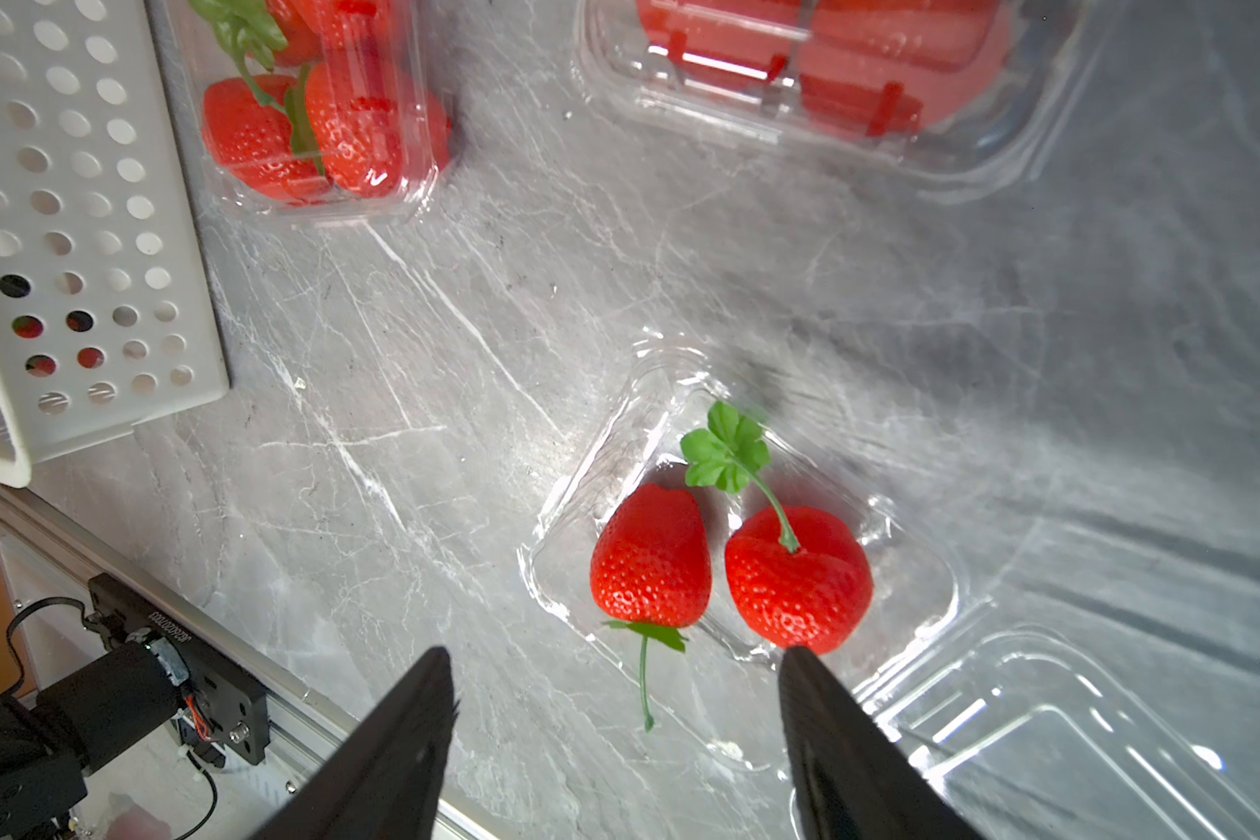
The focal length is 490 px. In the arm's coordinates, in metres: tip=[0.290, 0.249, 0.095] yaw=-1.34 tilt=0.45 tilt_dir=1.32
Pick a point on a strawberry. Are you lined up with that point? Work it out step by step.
Strawberry: at (648, 574)
Going straight down, the gripper lands at: (714, 495)
Gap right in the image: about -0.012 m
Gap up in the image: about -0.013 m
Image right, in the arm's axes = (cos(yaw), sin(yaw)) = (cos(-1.34), sin(-1.34)) = (0.229, -0.973)
Image up, in the arm's axes = (-sin(yaw), cos(yaw)) = (0.973, 0.229)
Move = gap right * image right + gap up * image up = -0.012 * (0.229, -0.973) + (-0.013) * (0.973, 0.229) = (-0.015, 0.009) m
New position = tip + move = (0.290, 0.249) + (-0.015, 0.009) = (0.275, 0.258) m
Length of the move = sqrt((-0.015)^2 + 0.009^2) = 0.017 m
Lined up (within 0.02 m)? 0.017 < 0.02, so yes
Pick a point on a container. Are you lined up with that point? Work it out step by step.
Container: at (927, 75)
Going straight down, the gripper lands at: (714, 495)
Gap right in the image: about 0.043 m
Gap up in the image: about 0.106 m
Image right, in the arm's axes = (cos(yaw), sin(yaw)) = (cos(-1.34), sin(-1.34)) = (0.229, -0.973)
Image up, in the arm's axes = (-sin(yaw), cos(yaw)) = (0.973, 0.229)
Move = gap right * image right + gap up * image up = 0.043 * (0.229, -0.973) + 0.106 * (0.973, 0.229) = (0.113, -0.018) m
New position = tip + move = (0.290, 0.249) + (0.113, -0.018) = (0.403, 0.231) m
Length of the move = sqrt(0.113^2 + (-0.018)^2) = 0.114 m
Lined up (within 0.02 m)? 0.114 >= 0.02, so no
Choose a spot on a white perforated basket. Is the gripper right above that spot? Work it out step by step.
White perforated basket: at (66, 228)
Going straight down, the gripper lands at: (714, 495)
Gap right in the image: about -0.259 m
Gap up in the image: about 0.083 m
Image right, in the arm's axes = (cos(yaw), sin(yaw)) = (cos(-1.34), sin(-1.34)) = (0.229, -0.973)
Image up, in the arm's axes = (-sin(yaw), cos(yaw)) = (0.973, 0.229)
Move = gap right * image right + gap up * image up = -0.259 * (0.229, -0.973) + 0.083 * (0.973, 0.229) = (0.021, 0.271) m
New position = tip + move = (0.290, 0.249) + (0.021, 0.271) = (0.311, 0.520) m
Length of the move = sqrt(0.021^2 + 0.271^2) = 0.272 m
Lined up (within 0.02 m)? 0.272 >= 0.02, so no
